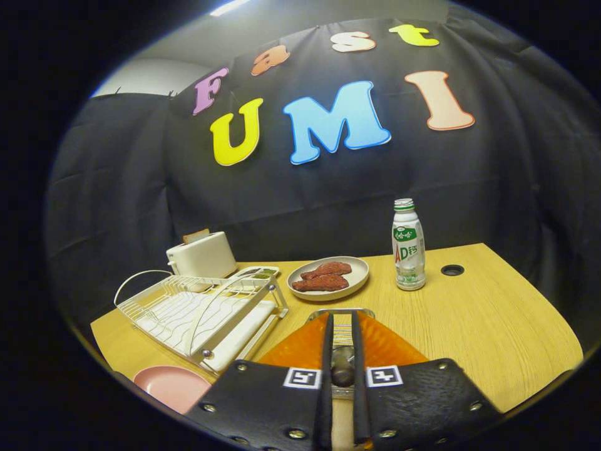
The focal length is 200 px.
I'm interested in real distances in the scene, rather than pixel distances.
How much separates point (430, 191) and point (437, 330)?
461mm

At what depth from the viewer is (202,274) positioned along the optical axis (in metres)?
0.581

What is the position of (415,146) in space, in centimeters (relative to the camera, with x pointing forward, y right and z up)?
(50.0, 32.7, 27.8)

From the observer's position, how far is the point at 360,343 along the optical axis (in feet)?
0.289

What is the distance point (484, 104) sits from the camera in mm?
337

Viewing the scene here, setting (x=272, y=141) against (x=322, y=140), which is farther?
(x=272, y=141)

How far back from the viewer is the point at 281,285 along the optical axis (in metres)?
0.526

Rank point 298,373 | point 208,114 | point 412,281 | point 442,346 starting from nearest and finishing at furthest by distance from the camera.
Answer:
point 298,373, point 442,346, point 412,281, point 208,114

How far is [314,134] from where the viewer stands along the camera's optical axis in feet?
2.101

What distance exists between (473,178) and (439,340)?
0.536 m

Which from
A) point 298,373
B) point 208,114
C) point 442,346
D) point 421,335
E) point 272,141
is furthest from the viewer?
point 208,114

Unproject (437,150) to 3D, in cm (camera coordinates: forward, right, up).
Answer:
(46.9, 38.9, 26.5)

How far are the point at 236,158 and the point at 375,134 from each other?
55.6 cm

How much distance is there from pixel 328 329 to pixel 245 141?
846 millimetres

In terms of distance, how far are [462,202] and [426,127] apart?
288 millimetres

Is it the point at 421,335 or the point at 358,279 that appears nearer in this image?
the point at 421,335

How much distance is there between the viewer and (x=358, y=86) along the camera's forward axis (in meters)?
0.533

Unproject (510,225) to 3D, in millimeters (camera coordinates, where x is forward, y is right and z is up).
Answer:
(387, 643, 12)

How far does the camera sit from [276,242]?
780mm

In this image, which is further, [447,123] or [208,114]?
[208,114]

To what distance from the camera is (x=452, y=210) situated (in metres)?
0.483

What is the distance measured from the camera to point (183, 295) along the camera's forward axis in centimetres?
51.0

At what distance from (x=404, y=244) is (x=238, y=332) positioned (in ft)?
1.130
